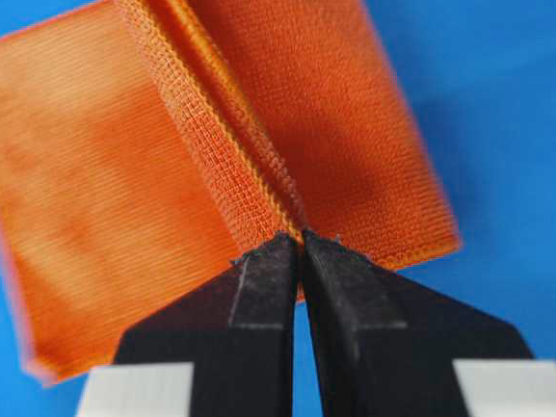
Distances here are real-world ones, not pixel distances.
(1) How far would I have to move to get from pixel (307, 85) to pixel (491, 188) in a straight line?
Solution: 0.080 metres
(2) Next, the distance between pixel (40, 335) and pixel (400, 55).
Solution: 0.177 metres
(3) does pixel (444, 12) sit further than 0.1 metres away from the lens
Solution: yes
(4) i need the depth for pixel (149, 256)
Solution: 0.235 metres
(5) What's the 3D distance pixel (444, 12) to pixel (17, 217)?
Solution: 0.186 metres
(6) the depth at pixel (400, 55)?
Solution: 0.249 metres
